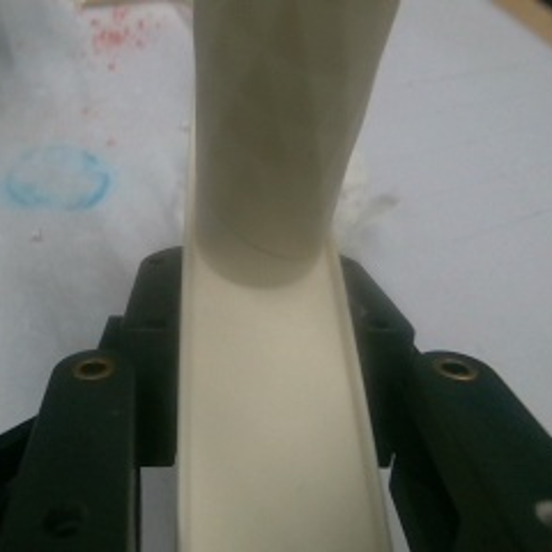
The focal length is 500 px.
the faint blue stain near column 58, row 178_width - 4.9 centimetres
